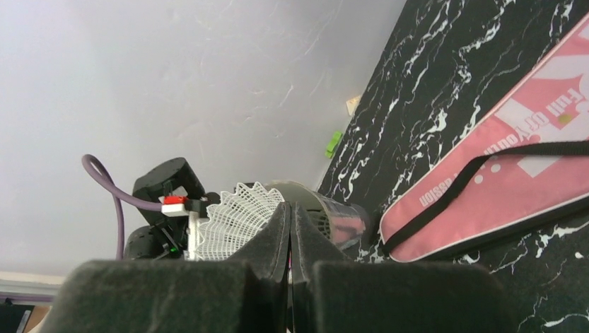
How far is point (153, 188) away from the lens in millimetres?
327

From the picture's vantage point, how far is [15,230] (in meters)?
0.604

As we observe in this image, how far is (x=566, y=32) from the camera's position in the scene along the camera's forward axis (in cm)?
37.5

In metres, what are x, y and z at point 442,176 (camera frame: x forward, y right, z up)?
(0.444, 0.216, -0.015)

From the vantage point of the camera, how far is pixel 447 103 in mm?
495

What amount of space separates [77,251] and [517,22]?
0.913m

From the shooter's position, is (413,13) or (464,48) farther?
(413,13)

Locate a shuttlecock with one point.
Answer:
[235,217]

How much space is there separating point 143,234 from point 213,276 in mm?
395

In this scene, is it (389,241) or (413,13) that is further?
(413,13)

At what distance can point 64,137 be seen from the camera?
1.891ft

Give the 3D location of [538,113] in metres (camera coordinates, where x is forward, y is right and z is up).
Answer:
(0.361, 0.291, 0.063)

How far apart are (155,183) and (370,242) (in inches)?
14.97

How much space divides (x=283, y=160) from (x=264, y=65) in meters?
0.226

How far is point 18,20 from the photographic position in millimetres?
498

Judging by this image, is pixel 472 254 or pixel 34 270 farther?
pixel 34 270

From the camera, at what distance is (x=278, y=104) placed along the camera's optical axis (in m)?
0.702

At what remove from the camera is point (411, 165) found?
0.521 m
